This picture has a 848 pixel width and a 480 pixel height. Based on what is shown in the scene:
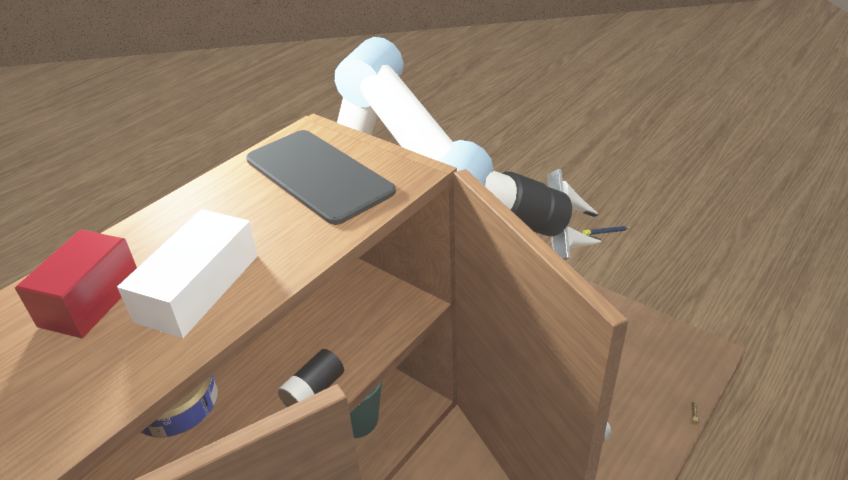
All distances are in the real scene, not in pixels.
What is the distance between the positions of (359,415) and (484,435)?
156 millimetres

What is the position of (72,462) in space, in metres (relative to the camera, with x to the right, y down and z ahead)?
(-0.221, 0.140, 0.429)

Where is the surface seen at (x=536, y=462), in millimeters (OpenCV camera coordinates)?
(118, 233, 717)

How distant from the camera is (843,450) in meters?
1.646

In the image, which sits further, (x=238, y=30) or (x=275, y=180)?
(x=238, y=30)

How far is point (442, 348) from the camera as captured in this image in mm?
835

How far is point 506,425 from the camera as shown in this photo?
761 mm

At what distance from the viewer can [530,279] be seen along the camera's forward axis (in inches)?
23.46

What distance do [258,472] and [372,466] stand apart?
0.383m

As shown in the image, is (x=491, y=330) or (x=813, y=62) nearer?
(x=491, y=330)

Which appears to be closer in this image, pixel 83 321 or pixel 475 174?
pixel 83 321

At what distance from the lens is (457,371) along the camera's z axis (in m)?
0.852

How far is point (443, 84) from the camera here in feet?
10.655

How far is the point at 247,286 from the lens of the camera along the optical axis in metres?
0.551

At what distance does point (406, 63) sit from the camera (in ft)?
11.307

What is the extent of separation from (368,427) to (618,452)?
307 mm

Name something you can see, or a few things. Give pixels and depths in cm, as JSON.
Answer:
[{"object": "phone", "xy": [321, 176], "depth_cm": 65.7}, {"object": "block", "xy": [77, 283], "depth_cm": 49.7}]

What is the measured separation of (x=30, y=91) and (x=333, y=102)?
1.541m
